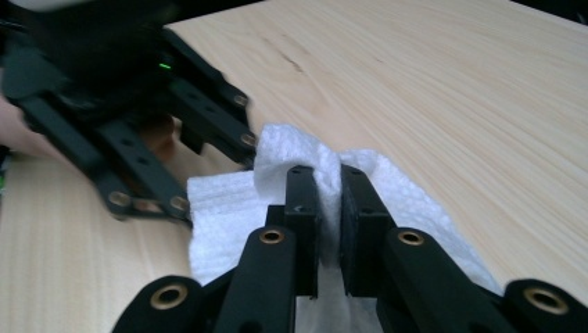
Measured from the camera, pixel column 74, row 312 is 0.158m away.
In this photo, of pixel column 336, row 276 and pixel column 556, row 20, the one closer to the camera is pixel column 336, row 276.
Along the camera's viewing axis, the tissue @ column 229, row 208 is 0.099m out.
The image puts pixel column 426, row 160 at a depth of 0.222m.
